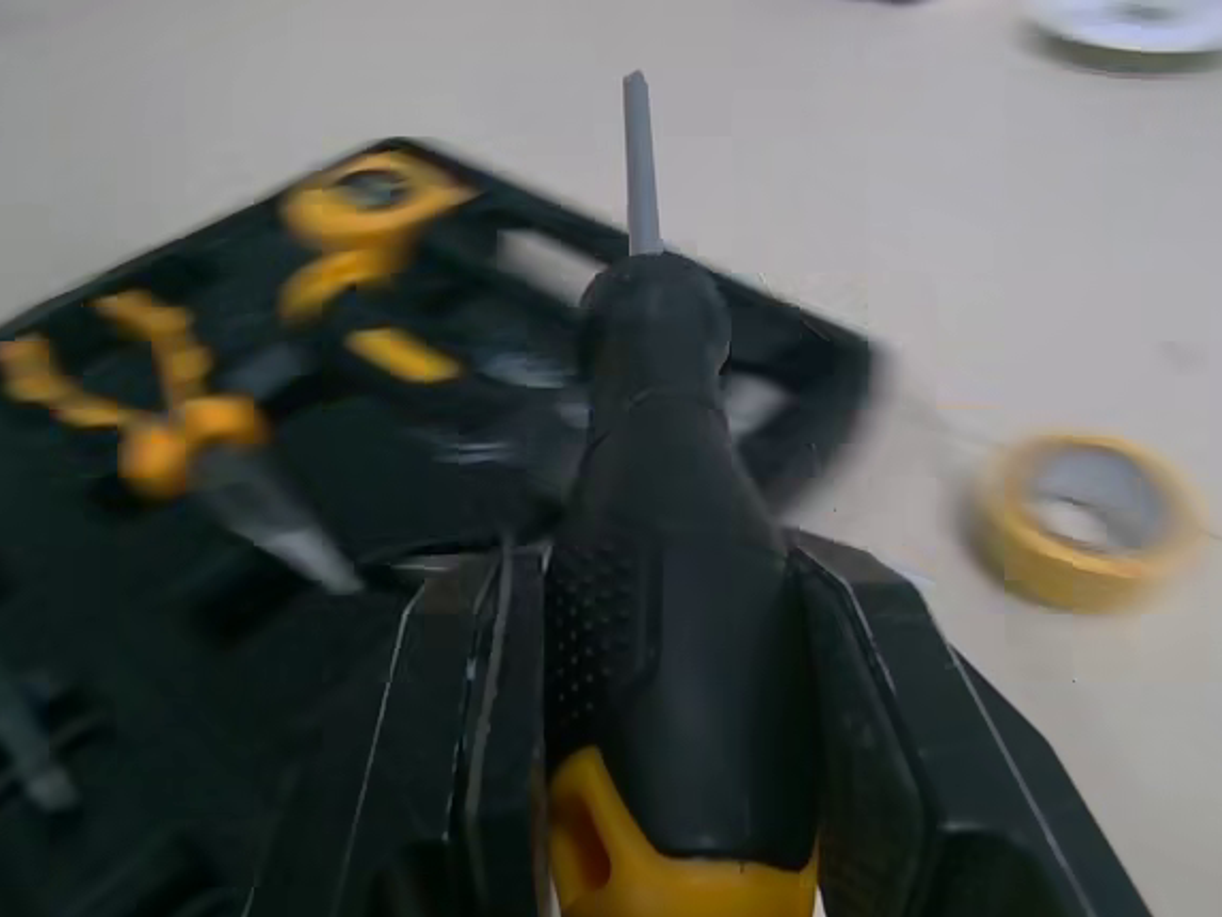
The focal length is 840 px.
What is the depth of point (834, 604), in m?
0.073
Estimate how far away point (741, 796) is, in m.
0.068
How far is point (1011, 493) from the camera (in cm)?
20.9
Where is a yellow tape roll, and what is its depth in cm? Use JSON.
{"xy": [1142, 512], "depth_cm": 20.1}
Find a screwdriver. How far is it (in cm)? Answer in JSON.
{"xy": [677, 704], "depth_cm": 7.1}
